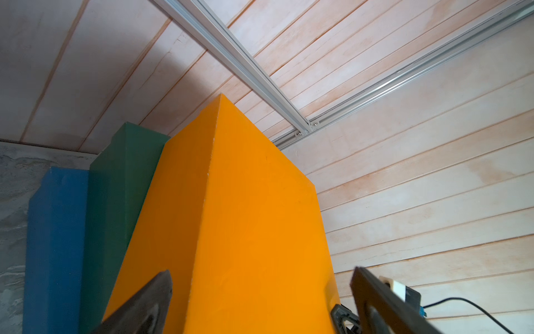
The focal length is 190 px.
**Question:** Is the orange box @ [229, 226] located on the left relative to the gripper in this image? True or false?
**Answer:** True.

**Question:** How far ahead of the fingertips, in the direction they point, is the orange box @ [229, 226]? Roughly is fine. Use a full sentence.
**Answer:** The gripper's remaining advance to be level with the orange box @ [229, 226] is 6 centimeters.

